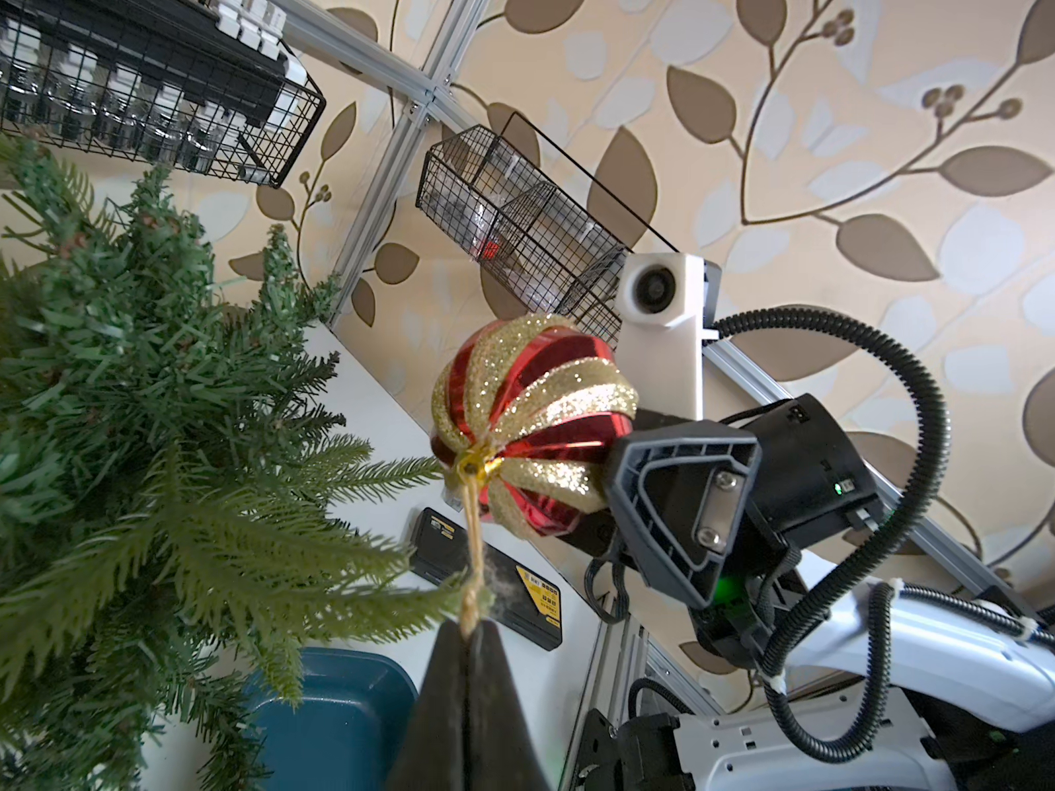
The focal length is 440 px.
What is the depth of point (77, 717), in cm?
17.0
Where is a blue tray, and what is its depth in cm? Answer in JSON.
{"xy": [332, 743], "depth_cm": 40.5}
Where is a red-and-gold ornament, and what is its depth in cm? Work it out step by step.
Pixel: (534, 401)
Endpoints: (447, 366), (602, 465)
Size in pixels = √((602 − 447)² + (465 − 366)²) = 184 px
Physical size ≈ 6.6 cm
Distance from the camera = focal length × physical size / size in pixels = 440 × 6.6 / 184 = 15.8 cm
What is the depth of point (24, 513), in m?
0.114
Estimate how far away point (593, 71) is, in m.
0.594
